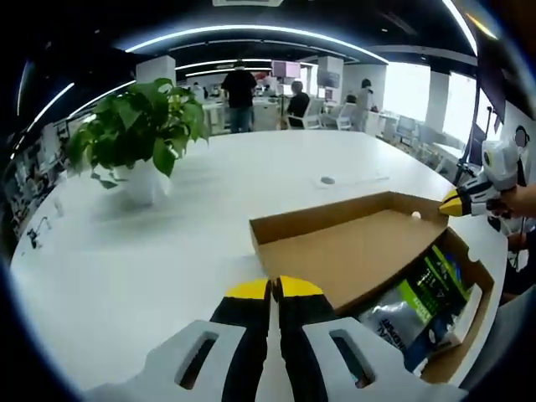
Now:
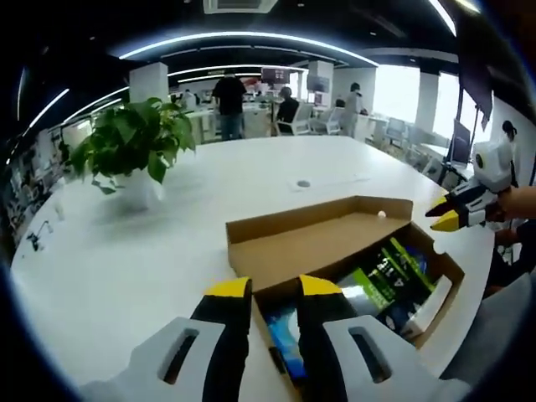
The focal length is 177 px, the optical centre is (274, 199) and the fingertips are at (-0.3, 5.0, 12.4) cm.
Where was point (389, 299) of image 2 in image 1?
[432, 312]
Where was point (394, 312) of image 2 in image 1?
[435, 325]
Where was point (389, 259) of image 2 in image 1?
[431, 268]
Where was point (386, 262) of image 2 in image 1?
[429, 272]
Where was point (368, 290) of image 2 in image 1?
[412, 303]
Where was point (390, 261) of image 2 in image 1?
[432, 271]
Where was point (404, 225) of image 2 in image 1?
[442, 231]
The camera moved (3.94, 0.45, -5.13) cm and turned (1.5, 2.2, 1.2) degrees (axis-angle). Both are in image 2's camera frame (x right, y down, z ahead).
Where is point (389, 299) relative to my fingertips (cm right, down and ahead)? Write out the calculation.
Same point in image 1: (432, 312)
Lens distortion: too large to triangulate
Estimated depth ≈ 16.9 cm
Right of the camera ≈ 15.2 cm
Down from the camera ≈ 13.1 cm
From the fingertips = (right, down, depth) − fingertips = (15.2, 13.1, 16.9) − (-0.3, 5.0, 12.4) = (15.5, 8.1, 4.5) cm
Between the fingers? no
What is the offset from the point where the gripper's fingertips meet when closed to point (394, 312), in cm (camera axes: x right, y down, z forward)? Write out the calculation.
Same point in image 1: (435, 325)
Lens distortion: too large to triangulate
Estimated depth ≈ 15.3 cm
Right of the camera ≈ 15.3 cm
Down from the camera ≈ 14.5 cm
From the fingertips = (right, down, depth) − fingertips = (15.3, 14.5, 15.3) − (-0.3, 5.0, 12.4) = (15.6, 9.5, 2.9) cm
Between the fingers? no
